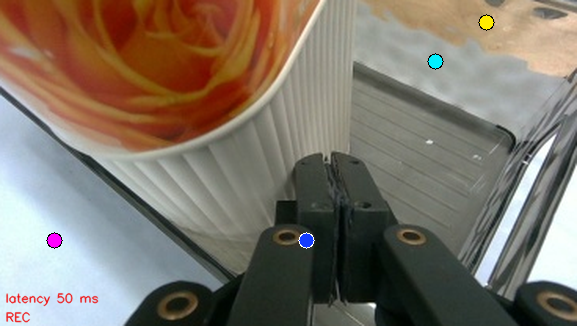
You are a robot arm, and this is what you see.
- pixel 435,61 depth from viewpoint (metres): 0.182
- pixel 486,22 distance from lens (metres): 0.149
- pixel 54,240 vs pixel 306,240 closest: pixel 306,240
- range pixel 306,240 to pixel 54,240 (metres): 0.175
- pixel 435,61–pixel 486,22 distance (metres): 0.035
